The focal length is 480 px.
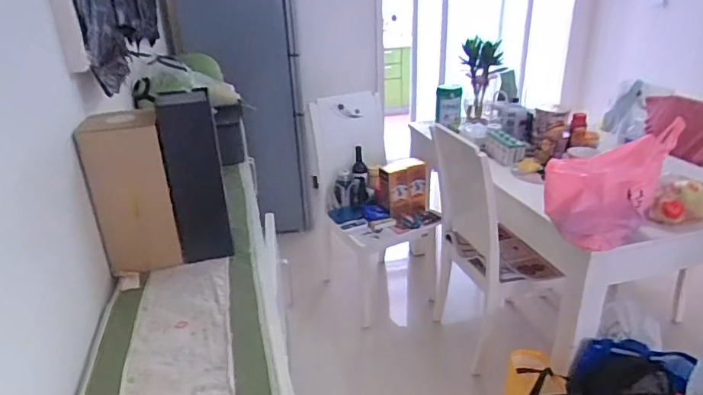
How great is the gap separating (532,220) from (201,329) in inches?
42.96

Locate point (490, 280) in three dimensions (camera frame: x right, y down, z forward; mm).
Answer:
(500, 300, 1740)

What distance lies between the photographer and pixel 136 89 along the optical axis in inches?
57.40

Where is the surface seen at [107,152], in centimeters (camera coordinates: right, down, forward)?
(-45.5, -8.3, 90.2)

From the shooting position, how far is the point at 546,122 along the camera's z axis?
1881 millimetres

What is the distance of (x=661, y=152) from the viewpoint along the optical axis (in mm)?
1205

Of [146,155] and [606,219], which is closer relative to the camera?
[146,155]

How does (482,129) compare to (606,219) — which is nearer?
(606,219)

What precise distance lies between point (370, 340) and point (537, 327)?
73.2cm

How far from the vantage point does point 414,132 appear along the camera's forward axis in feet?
7.897

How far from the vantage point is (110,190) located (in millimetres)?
925

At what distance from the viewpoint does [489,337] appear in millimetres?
2079

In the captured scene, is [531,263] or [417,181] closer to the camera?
[531,263]

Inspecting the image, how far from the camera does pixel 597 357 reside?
143.2cm

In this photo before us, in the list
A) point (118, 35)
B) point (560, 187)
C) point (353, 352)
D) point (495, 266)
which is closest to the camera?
point (118, 35)

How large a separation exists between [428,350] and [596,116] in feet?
4.534

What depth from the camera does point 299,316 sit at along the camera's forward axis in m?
2.139

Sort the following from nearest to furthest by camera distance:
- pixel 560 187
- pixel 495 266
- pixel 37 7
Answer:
pixel 37 7
pixel 560 187
pixel 495 266

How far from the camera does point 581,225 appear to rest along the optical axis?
1.355 m

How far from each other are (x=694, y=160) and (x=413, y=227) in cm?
107.7

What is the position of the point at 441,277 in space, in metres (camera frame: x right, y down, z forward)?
(0.411, 0.366, 2.204)

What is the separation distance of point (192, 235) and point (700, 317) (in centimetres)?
215.7

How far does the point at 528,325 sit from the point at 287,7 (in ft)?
5.920
